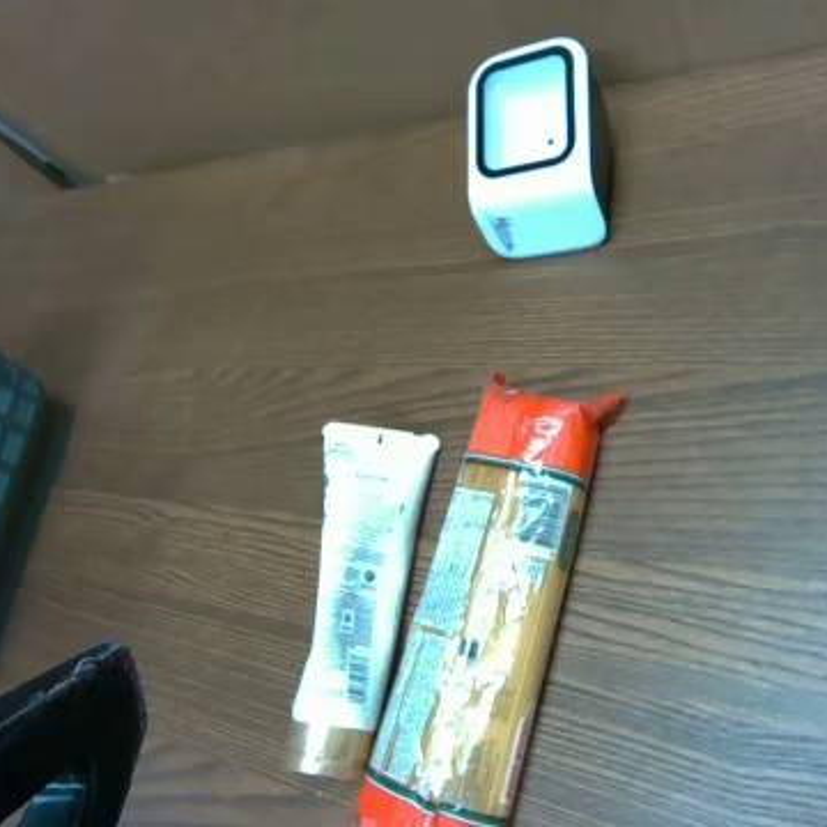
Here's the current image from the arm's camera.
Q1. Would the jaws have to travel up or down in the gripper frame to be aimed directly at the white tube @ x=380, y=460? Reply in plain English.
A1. Shift down.

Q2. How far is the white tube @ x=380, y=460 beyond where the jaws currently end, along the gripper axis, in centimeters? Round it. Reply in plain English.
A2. Approx. 34 centimeters.

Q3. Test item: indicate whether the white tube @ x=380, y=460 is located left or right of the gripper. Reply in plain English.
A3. Left!

